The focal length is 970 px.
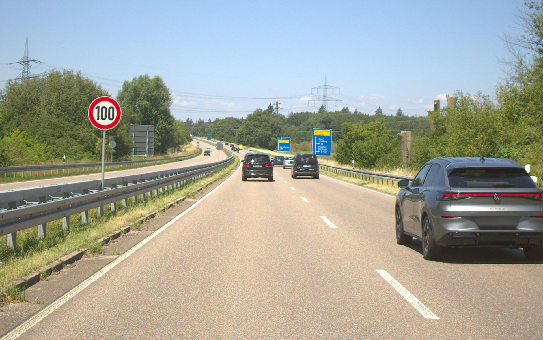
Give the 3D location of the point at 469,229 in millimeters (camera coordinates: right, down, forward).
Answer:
(2634, 823, 12786)

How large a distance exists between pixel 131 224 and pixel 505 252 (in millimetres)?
9024

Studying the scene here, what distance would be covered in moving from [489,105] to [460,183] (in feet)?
112

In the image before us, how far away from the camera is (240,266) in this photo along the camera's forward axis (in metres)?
13.4

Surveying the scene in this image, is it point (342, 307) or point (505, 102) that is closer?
point (342, 307)

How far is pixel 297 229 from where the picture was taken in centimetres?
2023

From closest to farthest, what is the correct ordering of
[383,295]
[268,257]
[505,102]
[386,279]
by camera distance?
[383,295]
[386,279]
[268,257]
[505,102]

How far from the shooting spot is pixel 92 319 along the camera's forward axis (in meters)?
9.00

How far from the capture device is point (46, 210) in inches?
572

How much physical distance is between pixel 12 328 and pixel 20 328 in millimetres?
72

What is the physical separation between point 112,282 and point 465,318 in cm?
442

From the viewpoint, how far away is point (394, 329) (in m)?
8.58

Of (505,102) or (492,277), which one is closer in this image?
(492,277)

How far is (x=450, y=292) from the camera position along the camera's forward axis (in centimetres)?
1094

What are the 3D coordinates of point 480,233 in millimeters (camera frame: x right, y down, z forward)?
(2779, 880, 12747)

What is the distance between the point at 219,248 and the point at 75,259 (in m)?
3.39

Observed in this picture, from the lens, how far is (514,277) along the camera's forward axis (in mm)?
12372

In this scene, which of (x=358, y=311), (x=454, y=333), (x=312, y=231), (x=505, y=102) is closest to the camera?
(x=454, y=333)

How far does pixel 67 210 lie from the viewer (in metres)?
16.2

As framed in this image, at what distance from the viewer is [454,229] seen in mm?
12998

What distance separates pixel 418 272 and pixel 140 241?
6.21m

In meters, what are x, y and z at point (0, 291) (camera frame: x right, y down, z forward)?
(-2.77, 1.28, 9.97)

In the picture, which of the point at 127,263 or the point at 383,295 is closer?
the point at 383,295
